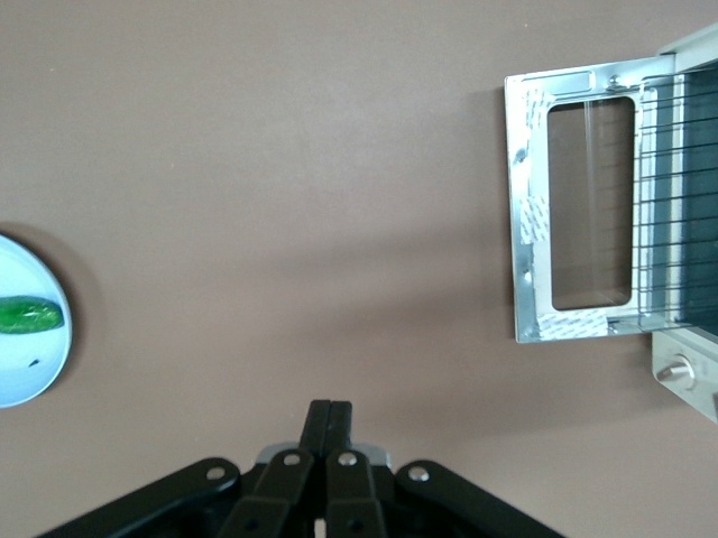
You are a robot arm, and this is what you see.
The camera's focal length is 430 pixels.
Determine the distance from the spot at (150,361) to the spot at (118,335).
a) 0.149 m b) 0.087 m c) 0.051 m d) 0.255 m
c
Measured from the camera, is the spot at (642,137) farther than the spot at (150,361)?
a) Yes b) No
b
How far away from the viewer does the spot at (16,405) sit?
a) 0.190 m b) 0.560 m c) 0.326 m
b
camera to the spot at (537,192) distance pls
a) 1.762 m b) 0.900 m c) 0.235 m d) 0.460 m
d
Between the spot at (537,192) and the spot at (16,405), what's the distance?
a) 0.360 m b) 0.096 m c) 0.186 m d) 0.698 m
d
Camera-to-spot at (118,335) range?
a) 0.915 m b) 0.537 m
b
